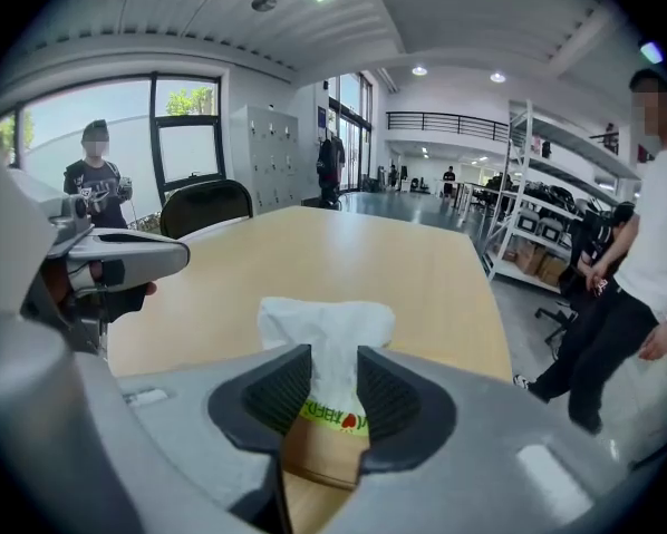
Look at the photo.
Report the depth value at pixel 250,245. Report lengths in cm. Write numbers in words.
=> Fifty-one centimetres.
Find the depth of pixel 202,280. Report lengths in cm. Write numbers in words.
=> Thirty-five centimetres.
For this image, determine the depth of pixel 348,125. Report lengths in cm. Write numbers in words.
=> Three hundred eighty-four centimetres.
